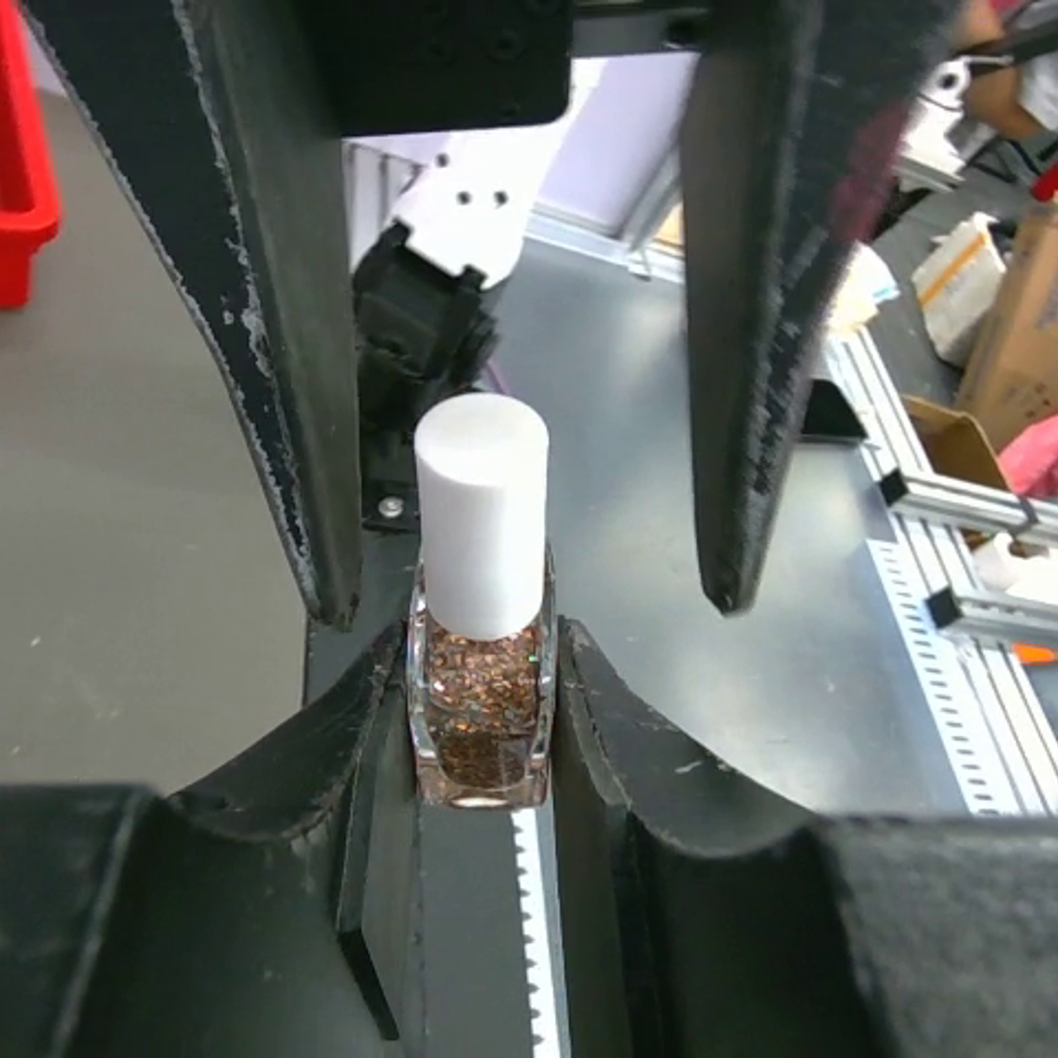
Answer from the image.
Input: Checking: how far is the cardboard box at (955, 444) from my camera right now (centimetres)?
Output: 159.4 cm
